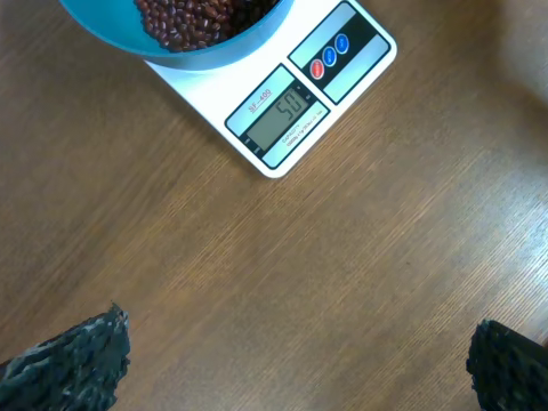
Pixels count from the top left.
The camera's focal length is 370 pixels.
Prompt: Is 0.5 m more than the distance from the fingertips to the scale at <353, 51>?
Response: yes

